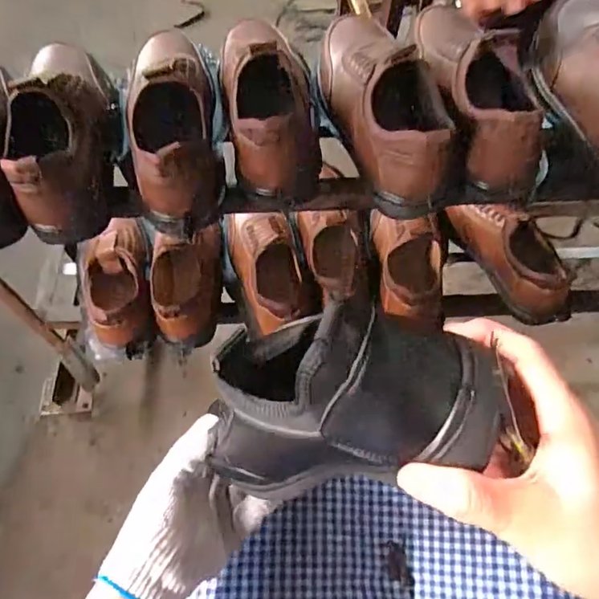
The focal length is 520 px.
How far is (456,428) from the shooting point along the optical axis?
23.1cm

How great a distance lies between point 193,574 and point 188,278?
0.44m

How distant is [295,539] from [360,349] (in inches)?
12.65

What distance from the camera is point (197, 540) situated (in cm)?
40.3

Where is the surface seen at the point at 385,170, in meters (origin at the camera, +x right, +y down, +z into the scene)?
(0.084, -0.126, 0.507)

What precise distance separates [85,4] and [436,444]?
75.90 inches

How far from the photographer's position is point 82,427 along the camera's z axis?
1022mm

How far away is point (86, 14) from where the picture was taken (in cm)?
168.7

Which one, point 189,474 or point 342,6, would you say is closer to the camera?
point 189,474

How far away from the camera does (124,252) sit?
774 millimetres

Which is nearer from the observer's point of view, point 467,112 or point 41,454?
point 467,112

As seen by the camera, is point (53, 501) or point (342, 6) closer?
point (53, 501)

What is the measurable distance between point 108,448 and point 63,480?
0.10 meters

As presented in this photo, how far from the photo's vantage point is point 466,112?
50.5 centimetres

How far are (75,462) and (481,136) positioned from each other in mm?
917

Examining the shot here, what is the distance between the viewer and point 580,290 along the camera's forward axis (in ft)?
3.91

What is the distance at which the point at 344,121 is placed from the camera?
22.01 inches

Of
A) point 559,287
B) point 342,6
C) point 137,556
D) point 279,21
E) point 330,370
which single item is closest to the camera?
point 330,370

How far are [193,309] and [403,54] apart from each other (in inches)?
17.44

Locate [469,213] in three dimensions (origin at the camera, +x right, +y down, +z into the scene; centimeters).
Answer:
(26.2, -13.2, 80.2)

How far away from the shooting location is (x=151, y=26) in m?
1.74

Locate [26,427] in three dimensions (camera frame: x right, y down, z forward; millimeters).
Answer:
(-540, 254, 1030)

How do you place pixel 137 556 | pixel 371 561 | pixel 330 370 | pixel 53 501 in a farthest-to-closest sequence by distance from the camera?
pixel 53 501 > pixel 371 561 > pixel 137 556 > pixel 330 370
